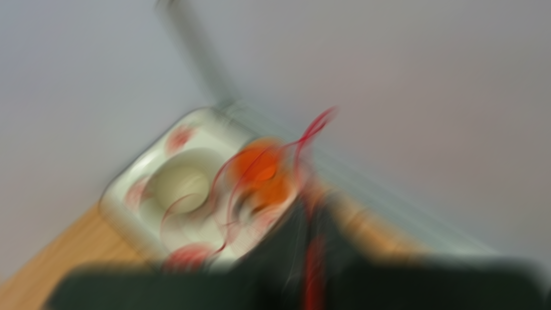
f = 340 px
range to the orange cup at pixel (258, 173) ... 58.2cm
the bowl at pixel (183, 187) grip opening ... 11.3cm
